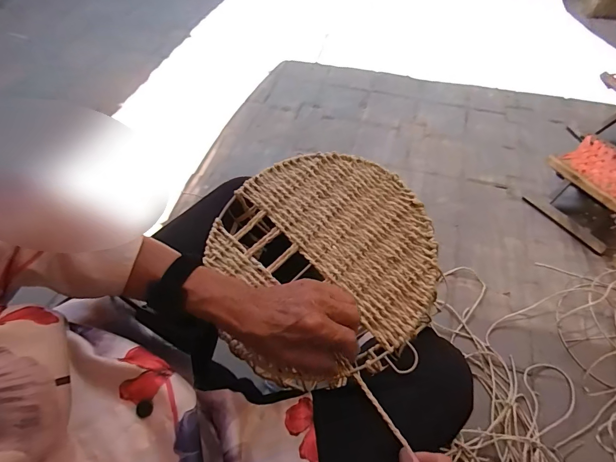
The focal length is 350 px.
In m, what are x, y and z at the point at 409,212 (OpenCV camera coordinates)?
(0.129, -0.024, 0.432)

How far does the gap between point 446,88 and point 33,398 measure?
64.47 inches

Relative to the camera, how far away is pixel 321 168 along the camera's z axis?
1.576 feet

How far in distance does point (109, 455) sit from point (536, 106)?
1.740m

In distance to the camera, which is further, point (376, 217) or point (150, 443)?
point (376, 217)

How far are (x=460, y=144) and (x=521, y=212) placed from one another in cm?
35.5

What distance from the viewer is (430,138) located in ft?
4.321

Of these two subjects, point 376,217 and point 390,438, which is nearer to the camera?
point 390,438

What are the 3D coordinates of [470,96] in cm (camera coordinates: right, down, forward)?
(70.2, -58.0, 145.1)

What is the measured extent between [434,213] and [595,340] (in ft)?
1.777

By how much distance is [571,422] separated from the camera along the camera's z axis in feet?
2.469

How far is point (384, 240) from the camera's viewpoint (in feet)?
1.396

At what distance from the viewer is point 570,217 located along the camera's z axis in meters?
1.060

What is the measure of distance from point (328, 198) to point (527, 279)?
79.9 centimetres

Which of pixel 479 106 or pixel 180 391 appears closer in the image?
pixel 180 391

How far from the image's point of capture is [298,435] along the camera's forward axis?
1.170ft

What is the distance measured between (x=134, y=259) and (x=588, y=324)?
1.072m

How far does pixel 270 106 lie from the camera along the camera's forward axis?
1472mm

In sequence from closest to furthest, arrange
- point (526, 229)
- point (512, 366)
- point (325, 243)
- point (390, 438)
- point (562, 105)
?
1. point (390, 438)
2. point (325, 243)
3. point (512, 366)
4. point (526, 229)
5. point (562, 105)

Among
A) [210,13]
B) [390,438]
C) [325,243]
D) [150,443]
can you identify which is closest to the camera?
[150,443]

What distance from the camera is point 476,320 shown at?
88.6 cm

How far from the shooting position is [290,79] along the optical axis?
1515 millimetres

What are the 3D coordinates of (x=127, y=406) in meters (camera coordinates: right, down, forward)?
(-0.137, 0.135, 0.287)
